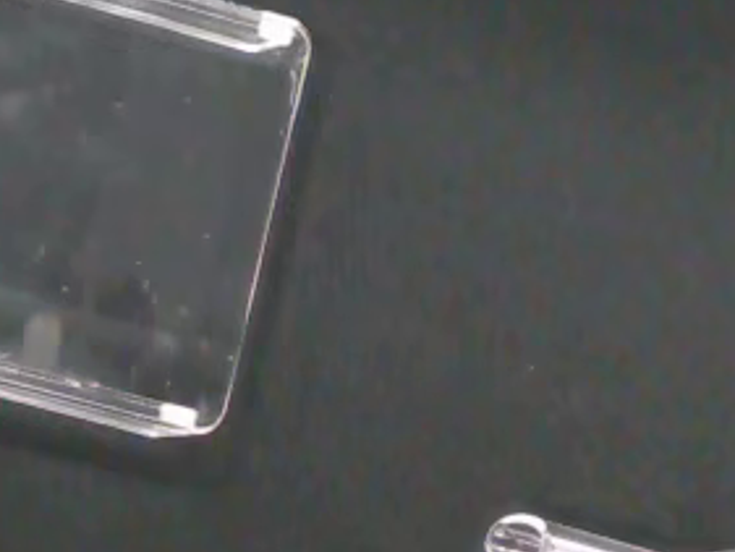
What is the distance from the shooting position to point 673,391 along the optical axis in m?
0.34

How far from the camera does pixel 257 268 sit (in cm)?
33.0

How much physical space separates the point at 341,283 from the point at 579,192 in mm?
60

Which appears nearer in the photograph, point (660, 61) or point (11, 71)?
point (11, 71)

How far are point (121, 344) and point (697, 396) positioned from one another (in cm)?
12.2

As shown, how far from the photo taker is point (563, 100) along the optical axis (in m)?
0.36

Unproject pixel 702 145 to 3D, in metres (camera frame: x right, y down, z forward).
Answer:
(0.075, -0.029, 0.367)

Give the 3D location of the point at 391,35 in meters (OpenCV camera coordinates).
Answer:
(0.005, -0.054, 0.359)

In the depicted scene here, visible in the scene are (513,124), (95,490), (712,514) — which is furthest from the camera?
(513,124)

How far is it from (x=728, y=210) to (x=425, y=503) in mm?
100

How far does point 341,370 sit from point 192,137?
2.34 inches

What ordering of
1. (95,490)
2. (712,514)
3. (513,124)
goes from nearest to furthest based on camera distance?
(95,490), (712,514), (513,124)

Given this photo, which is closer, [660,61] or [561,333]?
[561,333]

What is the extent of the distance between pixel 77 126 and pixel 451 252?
0.274 feet

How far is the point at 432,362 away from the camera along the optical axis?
33.1 centimetres

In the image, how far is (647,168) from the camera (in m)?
0.36

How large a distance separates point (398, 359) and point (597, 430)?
44 millimetres

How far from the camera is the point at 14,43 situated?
33.6 cm

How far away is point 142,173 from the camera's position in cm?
33.2

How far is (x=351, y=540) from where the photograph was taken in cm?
31.3

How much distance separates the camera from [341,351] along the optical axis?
0.33 meters

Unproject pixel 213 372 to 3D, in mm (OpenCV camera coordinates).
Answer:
(-31, 19, 319)

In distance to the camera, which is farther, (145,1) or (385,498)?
(145,1)
